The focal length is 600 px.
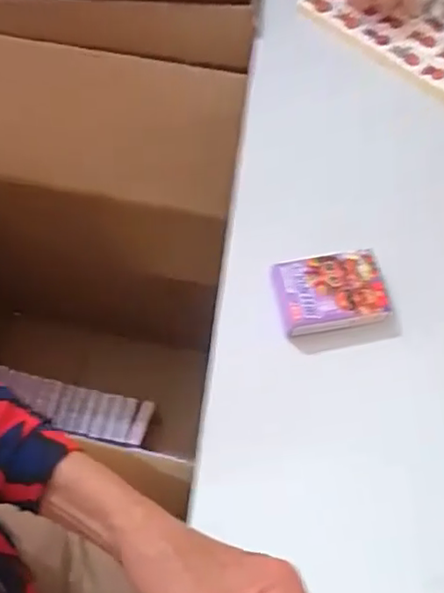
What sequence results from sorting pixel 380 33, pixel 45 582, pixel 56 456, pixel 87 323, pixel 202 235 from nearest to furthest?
1. pixel 56 456
2. pixel 45 582
3. pixel 380 33
4. pixel 202 235
5. pixel 87 323

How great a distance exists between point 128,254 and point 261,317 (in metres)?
0.219

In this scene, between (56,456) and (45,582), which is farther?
(45,582)

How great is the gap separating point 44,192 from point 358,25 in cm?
42.9

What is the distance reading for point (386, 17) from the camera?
709 mm

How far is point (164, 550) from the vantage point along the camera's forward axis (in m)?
0.295

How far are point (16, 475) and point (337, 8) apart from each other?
61.5cm

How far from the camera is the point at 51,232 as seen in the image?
87.2 cm

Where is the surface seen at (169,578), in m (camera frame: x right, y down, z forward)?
(-0.026, 0.140, 0.285)

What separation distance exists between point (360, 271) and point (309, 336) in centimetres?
7.4

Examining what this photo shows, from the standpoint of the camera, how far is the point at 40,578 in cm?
50.6

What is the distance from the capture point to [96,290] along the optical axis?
105.8cm

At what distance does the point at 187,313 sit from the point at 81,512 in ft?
2.485

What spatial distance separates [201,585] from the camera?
0.921ft

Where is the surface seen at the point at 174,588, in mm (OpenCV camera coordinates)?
(-23, 144, 281)

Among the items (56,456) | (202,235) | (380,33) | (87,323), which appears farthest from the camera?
(87,323)

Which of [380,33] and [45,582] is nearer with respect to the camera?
[45,582]

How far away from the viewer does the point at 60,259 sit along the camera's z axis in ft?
3.033

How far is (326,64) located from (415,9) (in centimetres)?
11.0

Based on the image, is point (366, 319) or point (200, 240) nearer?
point (366, 319)

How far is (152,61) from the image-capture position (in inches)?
30.19

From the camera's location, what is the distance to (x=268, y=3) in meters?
0.747

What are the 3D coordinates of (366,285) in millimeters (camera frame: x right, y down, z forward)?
(127, -8, 553)
